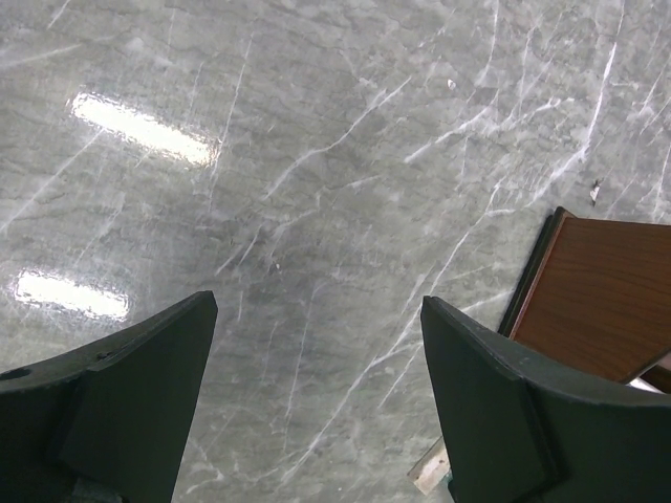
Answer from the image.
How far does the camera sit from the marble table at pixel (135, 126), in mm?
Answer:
226 mm
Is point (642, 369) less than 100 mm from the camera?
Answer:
No
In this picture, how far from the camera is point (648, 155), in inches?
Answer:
15.0 in
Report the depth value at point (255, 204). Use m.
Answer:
0.257 m
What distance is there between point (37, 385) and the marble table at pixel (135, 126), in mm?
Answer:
194 mm
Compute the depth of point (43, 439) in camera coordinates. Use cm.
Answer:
6.3 cm
